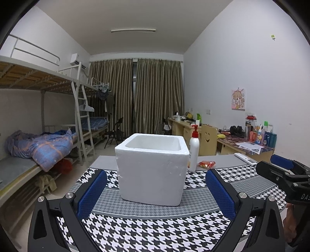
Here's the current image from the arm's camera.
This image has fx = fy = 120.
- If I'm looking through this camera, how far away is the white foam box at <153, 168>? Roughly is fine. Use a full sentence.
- Seen from the camera, the white foam box at <153, 168> lies at a depth of 27 cm.
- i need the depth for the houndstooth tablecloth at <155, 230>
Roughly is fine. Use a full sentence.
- The estimated depth of the houndstooth tablecloth at <155, 230> from the camera is 20 cm.
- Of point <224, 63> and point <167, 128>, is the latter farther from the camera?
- Yes
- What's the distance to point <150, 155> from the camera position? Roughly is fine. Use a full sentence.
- The range from the camera to point <150, 155> is 26 cm.
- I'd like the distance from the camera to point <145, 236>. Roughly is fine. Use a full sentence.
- In this image, the depth of point <145, 236> is roughly 18 cm.
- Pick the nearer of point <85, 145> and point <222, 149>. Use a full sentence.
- Looking at point <85, 145> and point <222, 149>, what sits nearer the lens is point <222, 149>.
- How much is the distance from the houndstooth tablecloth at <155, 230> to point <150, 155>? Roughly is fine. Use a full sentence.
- Point <150, 155> lies at a distance from the houndstooth tablecloth at <155, 230> of about 18 cm.
